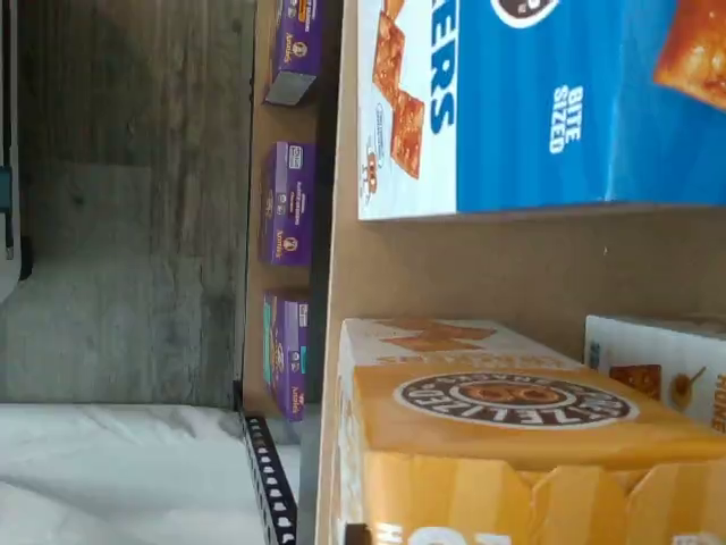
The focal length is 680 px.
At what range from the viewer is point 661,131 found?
12.5 cm

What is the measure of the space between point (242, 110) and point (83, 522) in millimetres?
601

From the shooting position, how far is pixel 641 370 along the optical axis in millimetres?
317

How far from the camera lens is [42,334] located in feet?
3.188

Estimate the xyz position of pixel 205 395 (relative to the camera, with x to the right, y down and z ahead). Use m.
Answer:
(-0.252, 0.167, 1.034)

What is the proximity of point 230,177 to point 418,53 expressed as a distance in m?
0.828

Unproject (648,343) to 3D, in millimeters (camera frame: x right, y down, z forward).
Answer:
(125, 27, 313)

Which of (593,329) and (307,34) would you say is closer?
(593,329)

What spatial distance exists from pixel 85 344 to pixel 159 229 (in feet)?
0.637

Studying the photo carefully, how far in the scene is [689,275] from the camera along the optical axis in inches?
14.81

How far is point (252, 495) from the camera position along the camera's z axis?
967 mm

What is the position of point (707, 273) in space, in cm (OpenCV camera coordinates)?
(18.4, -0.6, 37.9)

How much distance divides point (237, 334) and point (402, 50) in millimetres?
836

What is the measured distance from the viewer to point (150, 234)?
1001mm

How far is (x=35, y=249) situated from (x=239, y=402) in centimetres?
35.7

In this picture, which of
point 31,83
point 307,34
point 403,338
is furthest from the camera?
point 31,83

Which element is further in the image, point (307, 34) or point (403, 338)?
point (307, 34)

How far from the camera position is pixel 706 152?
0.412ft

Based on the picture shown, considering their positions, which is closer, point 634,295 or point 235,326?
point 634,295

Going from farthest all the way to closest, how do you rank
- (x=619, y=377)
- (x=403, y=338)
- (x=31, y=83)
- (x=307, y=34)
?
1. (x=31, y=83)
2. (x=307, y=34)
3. (x=619, y=377)
4. (x=403, y=338)

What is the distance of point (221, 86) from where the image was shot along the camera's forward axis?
101.3cm

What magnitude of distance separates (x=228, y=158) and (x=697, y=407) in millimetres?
852

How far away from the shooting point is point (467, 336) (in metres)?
0.285
